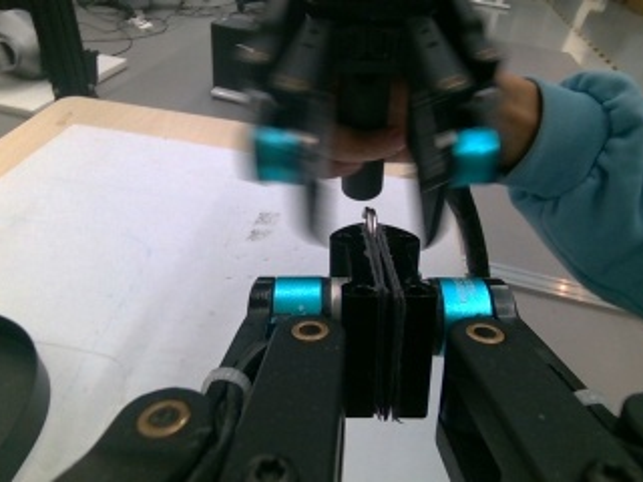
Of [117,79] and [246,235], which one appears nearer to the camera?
[246,235]

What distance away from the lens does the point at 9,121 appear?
1818 millimetres

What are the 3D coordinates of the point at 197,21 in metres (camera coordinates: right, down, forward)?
(-0.900, -1.603, 3.176)

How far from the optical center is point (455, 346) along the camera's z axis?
7.1 cm

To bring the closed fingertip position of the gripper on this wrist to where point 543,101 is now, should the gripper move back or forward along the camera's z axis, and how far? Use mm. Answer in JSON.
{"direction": "forward", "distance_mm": 138}

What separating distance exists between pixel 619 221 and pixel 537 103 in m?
0.09

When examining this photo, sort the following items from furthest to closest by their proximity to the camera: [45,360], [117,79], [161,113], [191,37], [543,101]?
[191,37] > [117,79] > [161,113] > [45,360] > [543,101]

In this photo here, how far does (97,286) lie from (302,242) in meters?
0.20

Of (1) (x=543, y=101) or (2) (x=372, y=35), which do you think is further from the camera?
(1) (x=543, y=101)

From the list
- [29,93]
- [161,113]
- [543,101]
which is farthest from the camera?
[29,93]

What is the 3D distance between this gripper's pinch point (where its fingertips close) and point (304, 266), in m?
0.32

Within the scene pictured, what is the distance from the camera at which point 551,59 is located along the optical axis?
2820 mm

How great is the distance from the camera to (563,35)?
10.997 ft

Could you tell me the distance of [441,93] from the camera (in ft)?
0.44

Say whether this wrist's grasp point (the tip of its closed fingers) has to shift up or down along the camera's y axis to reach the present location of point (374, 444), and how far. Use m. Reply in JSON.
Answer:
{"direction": "down", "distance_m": 0.135}

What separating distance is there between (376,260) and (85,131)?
0.59m

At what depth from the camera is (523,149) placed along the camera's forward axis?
10.22 inches

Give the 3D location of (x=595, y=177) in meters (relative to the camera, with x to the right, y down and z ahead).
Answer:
(0.171, -0.039, 0.268)

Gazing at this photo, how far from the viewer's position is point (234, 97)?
2234 millimetres

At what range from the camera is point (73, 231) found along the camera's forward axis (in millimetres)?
428

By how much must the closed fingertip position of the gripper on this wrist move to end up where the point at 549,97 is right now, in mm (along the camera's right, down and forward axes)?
(122, -91, 138)

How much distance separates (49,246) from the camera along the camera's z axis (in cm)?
40.9

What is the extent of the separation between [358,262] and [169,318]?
0.30m

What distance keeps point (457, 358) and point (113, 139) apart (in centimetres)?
59.3

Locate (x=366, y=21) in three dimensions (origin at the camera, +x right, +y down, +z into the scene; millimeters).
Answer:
(18, -86, 170)

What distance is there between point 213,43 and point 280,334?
7.461ft

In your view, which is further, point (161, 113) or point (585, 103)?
point (161, 113)
